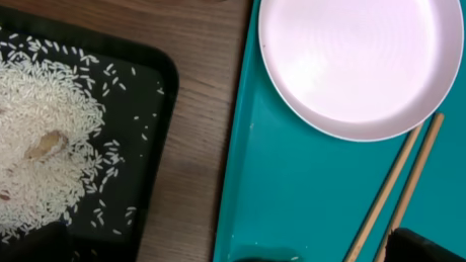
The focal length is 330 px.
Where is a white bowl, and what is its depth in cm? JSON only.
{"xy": [361, 18], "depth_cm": 29.3}
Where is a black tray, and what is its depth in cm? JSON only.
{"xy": [103, 261], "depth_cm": 26.4}
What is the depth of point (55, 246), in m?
0.087
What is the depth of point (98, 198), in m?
0.263
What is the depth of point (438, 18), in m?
0.297
